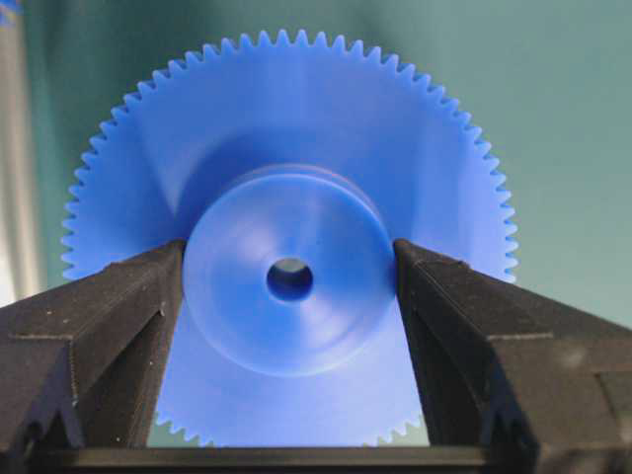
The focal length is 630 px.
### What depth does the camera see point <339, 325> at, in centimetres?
~16.7 centimetres

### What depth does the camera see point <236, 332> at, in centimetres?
~16.6 centimetres

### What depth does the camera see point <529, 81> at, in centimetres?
~22.4 centimetres

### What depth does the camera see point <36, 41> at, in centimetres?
~21.0 centimetres

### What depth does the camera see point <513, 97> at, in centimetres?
~22.5 centimetres

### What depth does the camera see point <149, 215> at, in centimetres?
~17.1 centimetres

